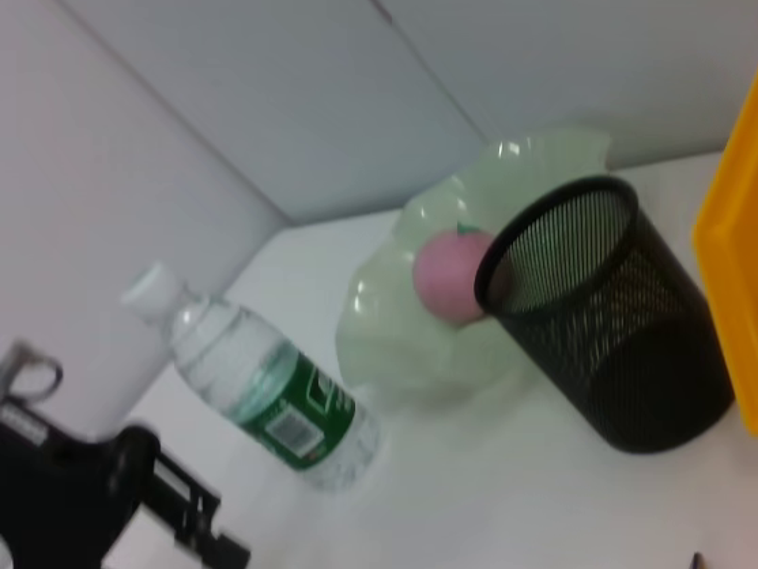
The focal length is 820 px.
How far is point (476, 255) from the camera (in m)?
0.529
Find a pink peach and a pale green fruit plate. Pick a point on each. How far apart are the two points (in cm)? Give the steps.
Pink peach: at (452, 274), depth ≈ 52.5 cm
Pale green fruit plate: at (410, 332), depth ≈ 57.1 cm
Difference in the image plane ≈ 4.9 cm
Depth difference = 57.1 − 52.5 = 4.6 cm
Distance = √(difference in the image plane² + depth difference²) = √(4.9² + 4.6²) = 6.7 cm
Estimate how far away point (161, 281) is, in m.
0.457
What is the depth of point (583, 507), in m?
0.388
